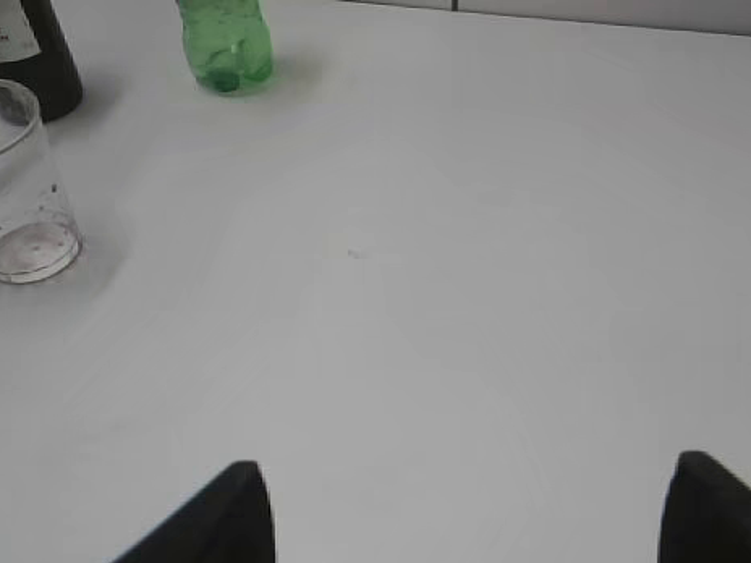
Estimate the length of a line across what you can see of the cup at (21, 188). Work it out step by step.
Physical size ≈ 10.4 cm
Endpoints: (21, 84), (21, 283)
Size in the image = 283 - 84 = 199 px
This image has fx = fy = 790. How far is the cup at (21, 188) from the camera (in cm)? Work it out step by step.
Depth = focal length * physical size / size in the image = 790 * 10.4 / 199 = 41.3 cm
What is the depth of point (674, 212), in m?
0.495
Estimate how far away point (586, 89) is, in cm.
57.9
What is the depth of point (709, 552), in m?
0.103
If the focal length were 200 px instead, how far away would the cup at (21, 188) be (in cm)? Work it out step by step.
Depth = focal length * physical size / size in the image = 200 * 10.4 / 199 = 10.5 cm
